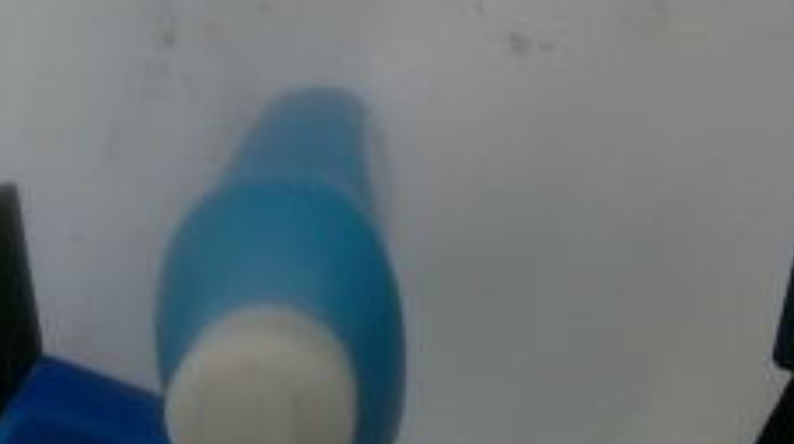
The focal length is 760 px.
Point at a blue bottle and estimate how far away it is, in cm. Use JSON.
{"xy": [281, 347], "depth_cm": 12.4}
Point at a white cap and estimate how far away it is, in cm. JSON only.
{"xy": [260, 403], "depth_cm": 12.3}
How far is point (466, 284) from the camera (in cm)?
31.8
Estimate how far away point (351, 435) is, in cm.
13.0
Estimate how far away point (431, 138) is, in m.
0.305
